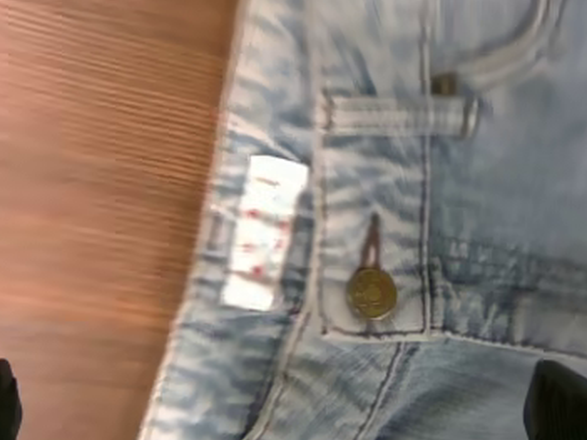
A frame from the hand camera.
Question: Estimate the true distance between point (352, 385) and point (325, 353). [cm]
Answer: 1.8 cm

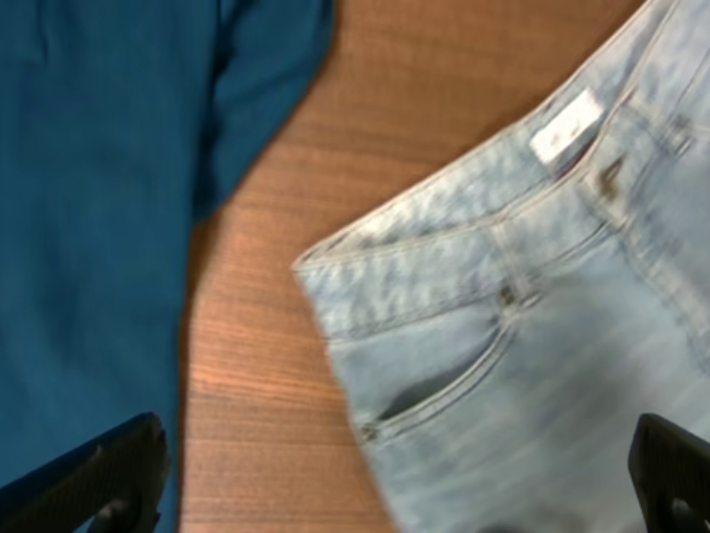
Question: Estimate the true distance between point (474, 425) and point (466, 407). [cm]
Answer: 1.2 cm

